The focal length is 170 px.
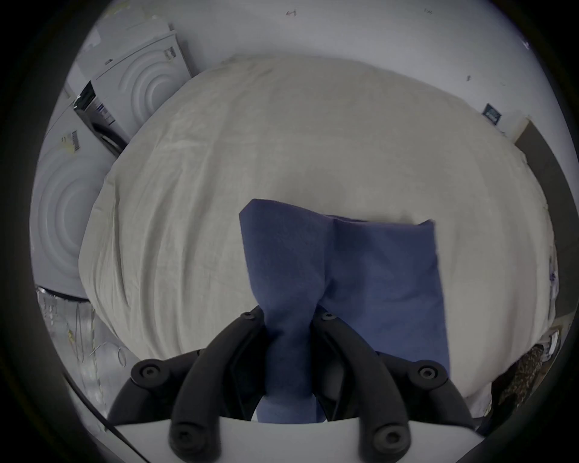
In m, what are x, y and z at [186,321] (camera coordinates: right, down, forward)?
(-0.129, 0.111, 0.168)

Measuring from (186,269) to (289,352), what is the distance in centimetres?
17.4

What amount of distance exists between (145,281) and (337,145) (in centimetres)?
36.0

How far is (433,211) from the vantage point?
0.192 m

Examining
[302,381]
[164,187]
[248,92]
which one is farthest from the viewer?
[248,92]

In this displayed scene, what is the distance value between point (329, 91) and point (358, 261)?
40.3 centimetres

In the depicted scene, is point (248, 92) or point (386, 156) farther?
point (248, 92)

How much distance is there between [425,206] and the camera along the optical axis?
19.6cm

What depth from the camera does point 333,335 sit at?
71 millimetres

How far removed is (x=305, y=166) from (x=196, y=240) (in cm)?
18.0

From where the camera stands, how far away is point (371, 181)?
0.704 ft

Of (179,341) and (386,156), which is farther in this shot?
(386,156)

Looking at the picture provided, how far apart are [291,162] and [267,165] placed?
0.115ft

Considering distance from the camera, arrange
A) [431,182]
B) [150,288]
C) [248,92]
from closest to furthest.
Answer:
[150,288], [431,182], [248,92]

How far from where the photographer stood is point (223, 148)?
0.258 m

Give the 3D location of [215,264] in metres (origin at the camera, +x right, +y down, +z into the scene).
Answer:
(-0.089, 0.039, 0.191)

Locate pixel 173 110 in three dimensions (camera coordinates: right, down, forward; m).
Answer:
(-0.364, -0.379, 0.361)

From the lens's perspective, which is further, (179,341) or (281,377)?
(179,341)

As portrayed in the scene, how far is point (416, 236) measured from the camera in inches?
6.60

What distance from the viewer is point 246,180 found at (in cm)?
22.8

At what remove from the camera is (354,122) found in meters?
0.262

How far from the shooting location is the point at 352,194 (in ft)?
0.686

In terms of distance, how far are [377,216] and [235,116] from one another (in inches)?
12.91
